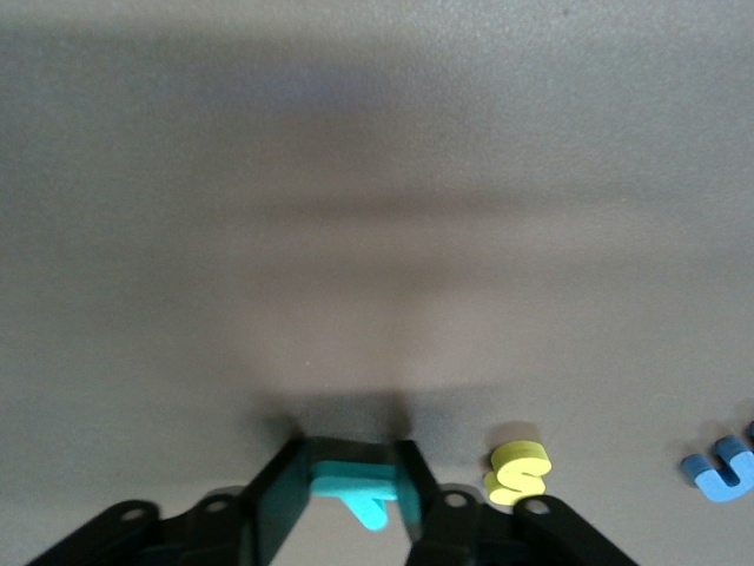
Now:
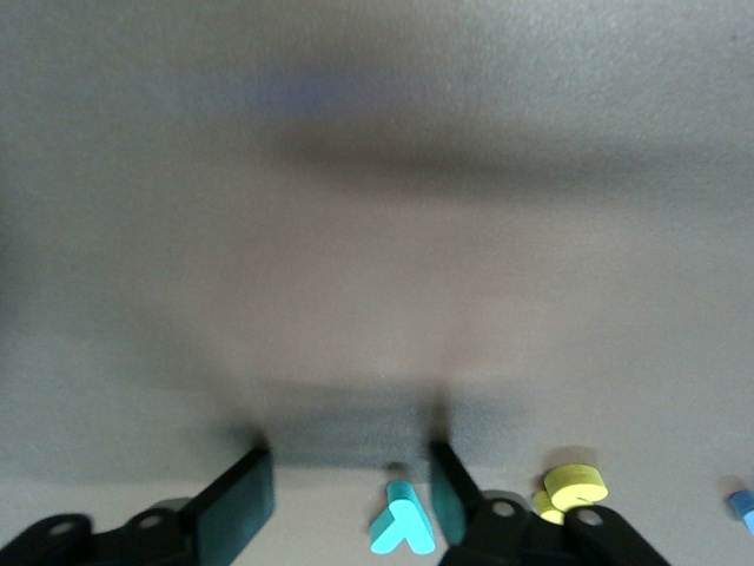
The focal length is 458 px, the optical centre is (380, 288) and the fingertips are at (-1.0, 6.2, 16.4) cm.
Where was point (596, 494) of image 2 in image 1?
[540, 468]
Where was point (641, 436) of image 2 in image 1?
[576, 405]
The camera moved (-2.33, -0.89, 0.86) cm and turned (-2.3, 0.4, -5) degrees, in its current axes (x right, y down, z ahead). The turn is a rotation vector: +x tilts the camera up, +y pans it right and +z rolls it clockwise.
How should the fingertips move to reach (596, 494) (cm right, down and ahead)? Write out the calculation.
Same point in image 1: (540, 468)
Lens distortion: small
Without the rotation = (540, 468) rotated by (2.3, -0.4, 5) degrees = (519, 460)
Parallax in x = 519 - 596 = -77 px
Pixels from centre = 519 - 380 = 139 px
Depth = (focal length × move right - pixels from centre × move ahead) / parallax = (458 × (-2.33) - 139 × 0.86) / (-77) = (-1067.14 - 119.54) / (-77) = -1186.68 / (-77) = 15.4 cm
Right of the camera ≈ 7.4 cm
Down from the camera ≈ 7.1 cm
Offset = (right, down, depth) - fingertips = (7.4, 7.1, 15.4) - (-1.0, 6.2, 16.4) = (8.4, 0.9, -1.0) cm
Is that point where the fingertips would close? no
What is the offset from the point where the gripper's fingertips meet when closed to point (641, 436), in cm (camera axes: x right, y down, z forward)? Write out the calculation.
Same point in image 1: (576, 405)
Lens distortion: small
Without the rotation = (576, 405) rotated by (2.3, -0.4, 5) degrees = (560, 402)
Parallax in x = 560 - 641 = -81 px
Pixels from centre = 560 - 380 = 180 px
Depth = (focal length × move right - pixels from centre × move ahead) / parallax = (458 × (-2.33) - 180 × 0.86) / (-81) = (-1067.14 - 154.8) / (-81) = -1221.94 / (-81) = 15.1 cm
Right of the camera ≈ 8.7 cm
Down from the camera ≈ 5.0 cm
Offset = (right, down, depth) - fingertips = (8.7, 5.0, 15.1) - (-1.0, 6.2, 16.4) = (9.7, -1.2, -1.3) cm
Is that point where the fingertips would close? no
